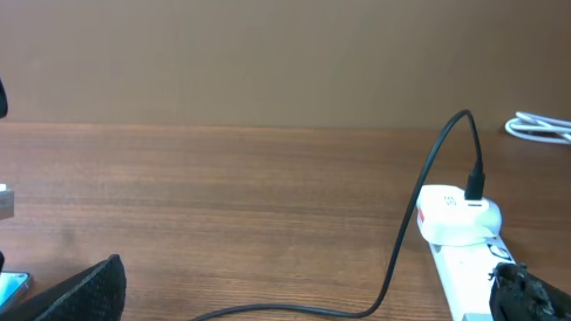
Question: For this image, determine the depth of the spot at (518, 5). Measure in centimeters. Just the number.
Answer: 52.8

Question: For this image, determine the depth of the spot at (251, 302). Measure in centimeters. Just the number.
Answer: 32.7

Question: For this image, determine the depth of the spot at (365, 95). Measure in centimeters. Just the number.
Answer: 61.5

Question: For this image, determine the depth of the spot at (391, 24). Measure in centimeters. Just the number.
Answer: 55.7

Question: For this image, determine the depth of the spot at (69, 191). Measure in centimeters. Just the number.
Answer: 48.5

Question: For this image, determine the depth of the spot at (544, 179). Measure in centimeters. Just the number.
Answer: 48.4

